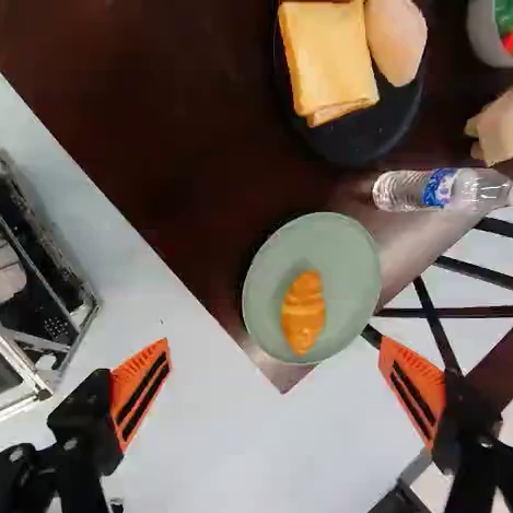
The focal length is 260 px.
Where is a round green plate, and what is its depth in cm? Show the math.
Location: (341, 243)
Opposite edges: (270, 354), (354, 220)
Apparent size = sqrt((354 - 270)**2 + (354 - 220)**2) = 158 px
True size ~ 25.3 cm
Distance from the camera = focal length * true size / apparent size = 260 * 25.3 / 158 = 41.6 cm
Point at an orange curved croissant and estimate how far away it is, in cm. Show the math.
Location: (303, 311)
Opposite edges: (280, 313), (324, 313)
Apparent size = 324 - 280 = 44 px
True size ~ 6.8 cm
Distance from the camera = focal length * true size / apparent size = 260 * 6.8 / 44 = 40.2 cm
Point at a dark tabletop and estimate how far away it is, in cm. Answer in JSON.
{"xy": [164, 132], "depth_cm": 30.0}
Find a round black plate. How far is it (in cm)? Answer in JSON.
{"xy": [344, 143], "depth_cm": 38.1}
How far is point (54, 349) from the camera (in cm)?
59.6
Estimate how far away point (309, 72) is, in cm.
30.5
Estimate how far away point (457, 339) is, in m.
1.954
